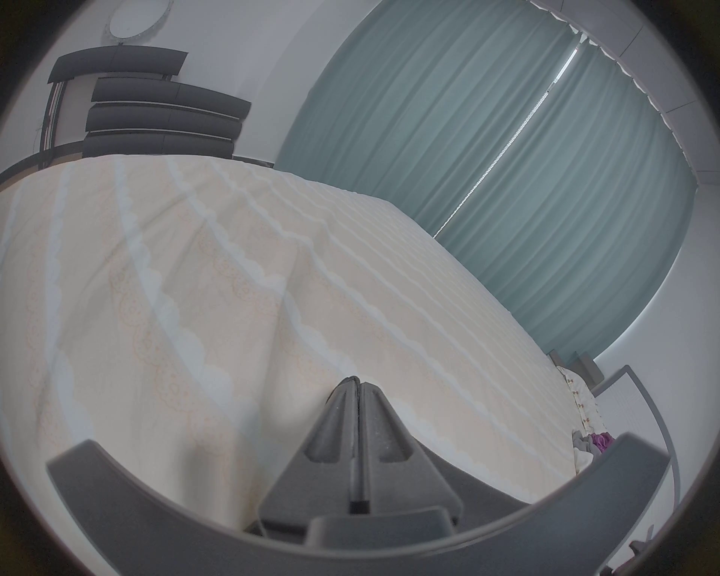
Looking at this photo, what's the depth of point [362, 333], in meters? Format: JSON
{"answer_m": 0.172}
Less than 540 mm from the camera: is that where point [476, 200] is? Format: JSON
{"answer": false}
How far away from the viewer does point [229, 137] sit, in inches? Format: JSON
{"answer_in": 45.3}
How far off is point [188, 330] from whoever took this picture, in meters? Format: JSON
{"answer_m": 0.090}
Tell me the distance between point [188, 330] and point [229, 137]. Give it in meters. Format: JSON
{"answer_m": 1.903}
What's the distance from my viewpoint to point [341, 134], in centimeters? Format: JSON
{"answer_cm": 133.5}
